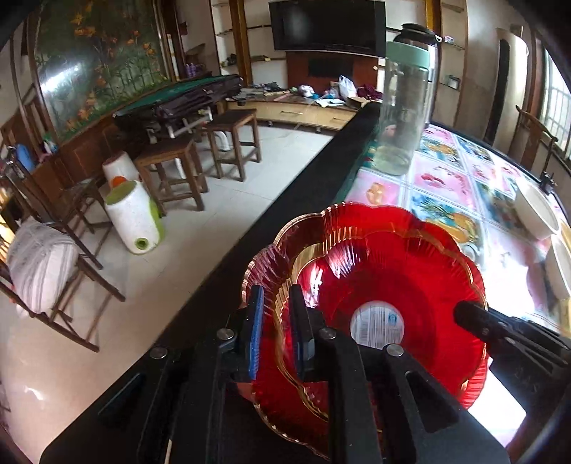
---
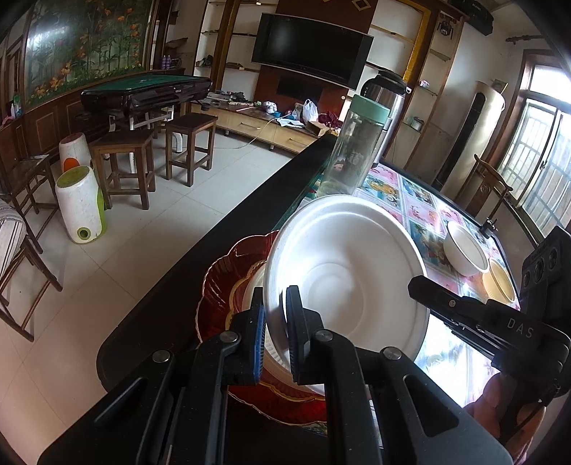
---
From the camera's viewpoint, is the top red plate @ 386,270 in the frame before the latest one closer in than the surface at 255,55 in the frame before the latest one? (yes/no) Yes.
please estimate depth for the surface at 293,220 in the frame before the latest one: 0.176 metres.
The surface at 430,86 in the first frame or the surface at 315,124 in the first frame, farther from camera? The surface at 315,124 in the first frame.
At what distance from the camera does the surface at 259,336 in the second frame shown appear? 0.080 metres.
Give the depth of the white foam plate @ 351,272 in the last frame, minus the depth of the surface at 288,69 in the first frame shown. -1.944 metres.
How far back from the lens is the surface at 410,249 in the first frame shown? 0.174 metres.
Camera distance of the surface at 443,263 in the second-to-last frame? 0.153 metres.
